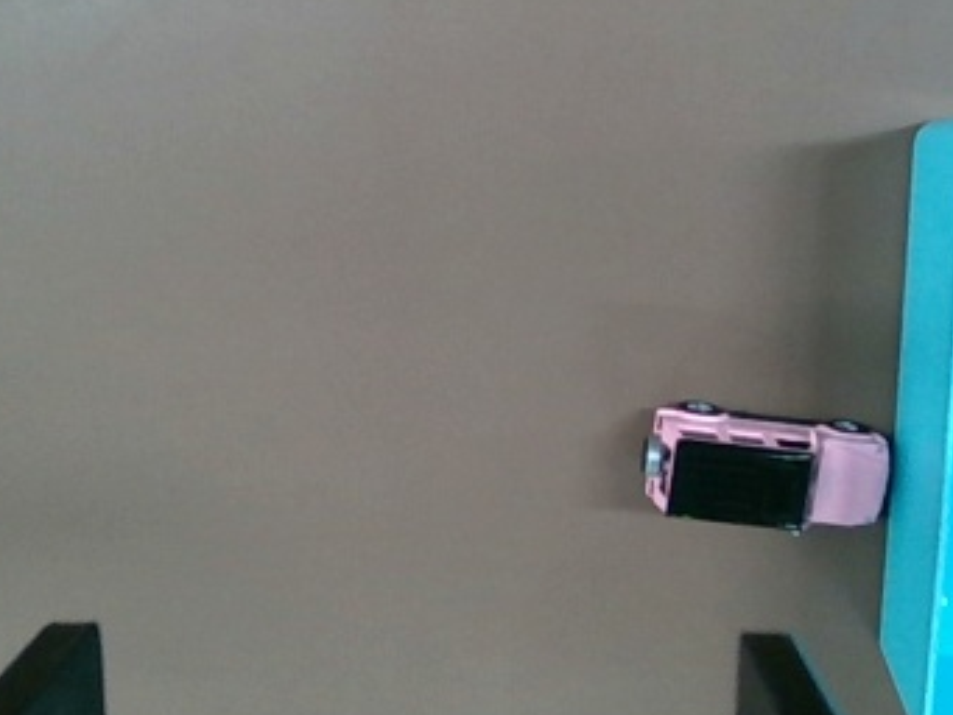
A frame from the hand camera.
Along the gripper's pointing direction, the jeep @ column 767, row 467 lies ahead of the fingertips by 36.9 centimeters.
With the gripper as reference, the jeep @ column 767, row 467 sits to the right.
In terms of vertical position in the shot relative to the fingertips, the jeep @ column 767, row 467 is further up.
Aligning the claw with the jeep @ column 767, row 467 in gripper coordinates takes 14.7 centimeters right and 8.9 centimeters down.
